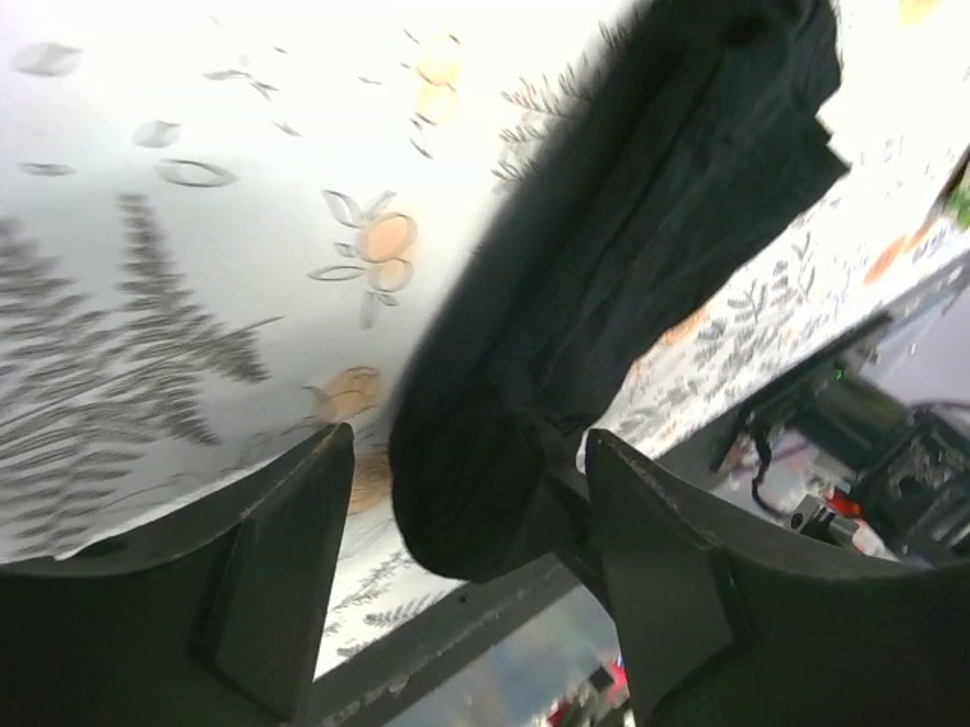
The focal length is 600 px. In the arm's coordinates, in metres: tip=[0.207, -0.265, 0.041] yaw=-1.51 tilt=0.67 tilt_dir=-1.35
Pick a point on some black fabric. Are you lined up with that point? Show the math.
Black fabric: at (694, 155)
Spot straight below the gripper: (417, 388)
Offset right in the image ≈ 0.074 m
Offset up in the image ≈ 0.052 m
Image right, in the arm's axes = (cos(yaw), sin(yaw)) = (cos(-1.51), sin(-1.51)) = (0.061, -0.998)
Image up, in the arm's axes = (-sin(yaw), cos(yaw)) = (0.998, 0.061)
Move = offset right * image right + offset up * image up = 0.074 * (0.061, -0.998) + 0.052 * (0.998, 0.061) = (0.056, -0.071) m
Target = tip + move = (0.207, -0.265) + (0.056, -0.071) = (0.263, -0.336) m
Distance to move = sqrt(0.056^2 + (-0.071)^2) = 0.090 m
Lined up (within 0.02 m)? 0.090 >= 0.02, so no
